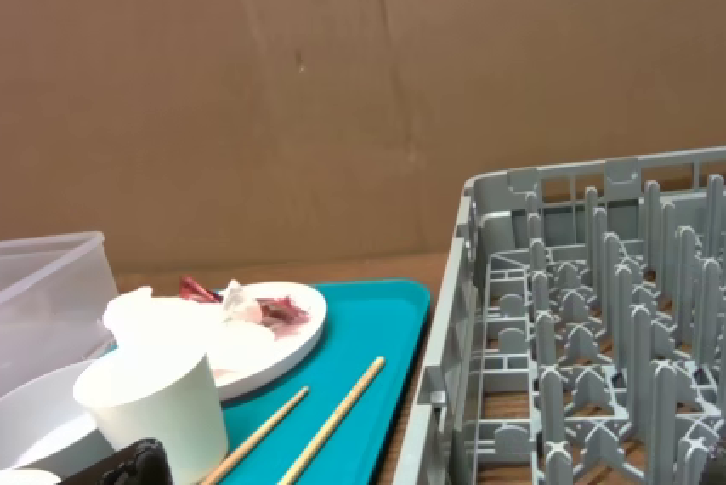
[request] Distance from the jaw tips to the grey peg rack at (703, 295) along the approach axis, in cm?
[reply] 24.1
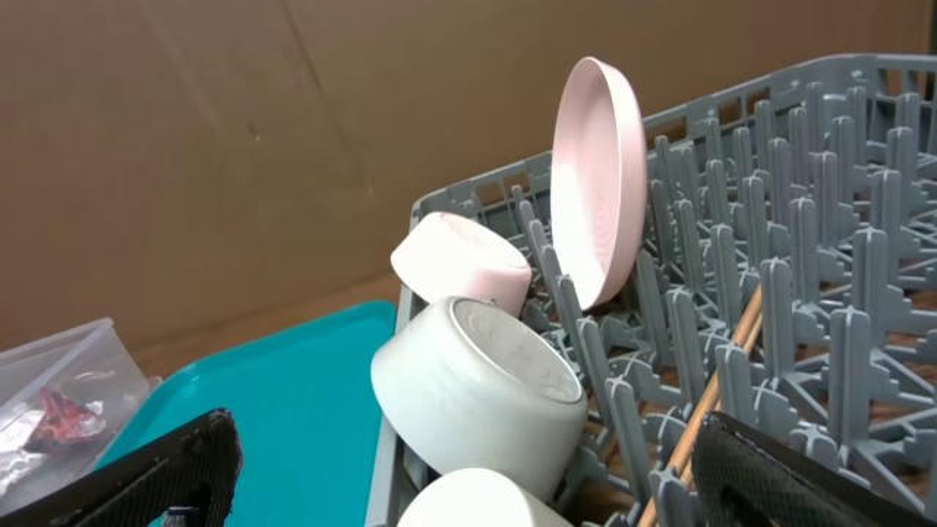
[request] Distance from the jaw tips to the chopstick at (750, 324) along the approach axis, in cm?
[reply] 18.5
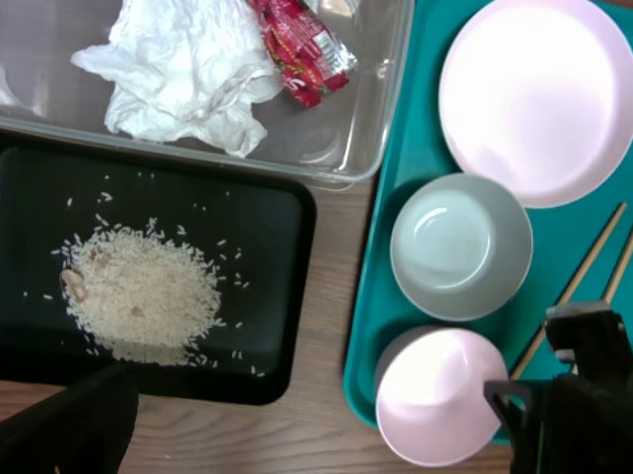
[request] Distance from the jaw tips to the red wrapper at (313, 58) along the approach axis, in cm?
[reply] 29.7
